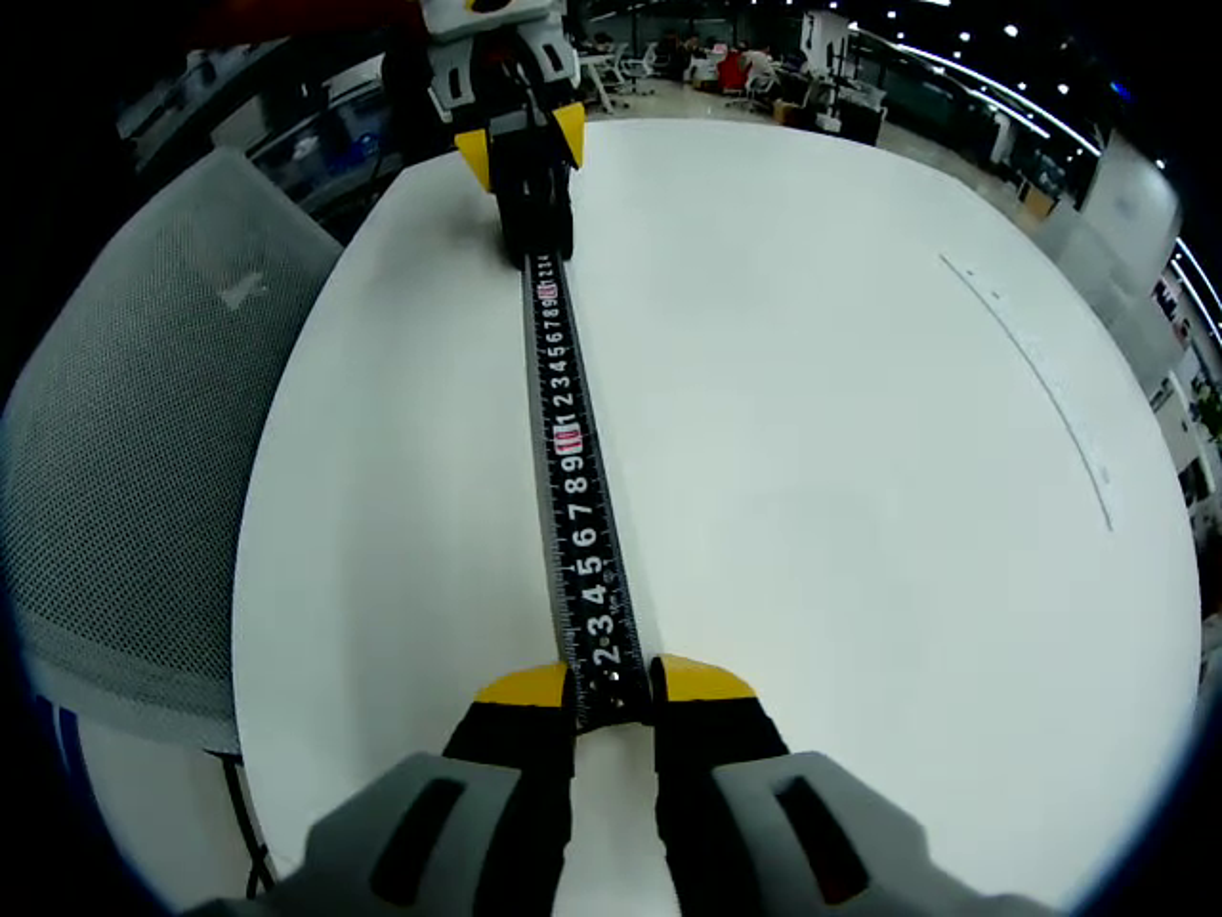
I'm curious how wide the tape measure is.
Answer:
2.3 centimetres
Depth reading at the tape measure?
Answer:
12.1 centimetres
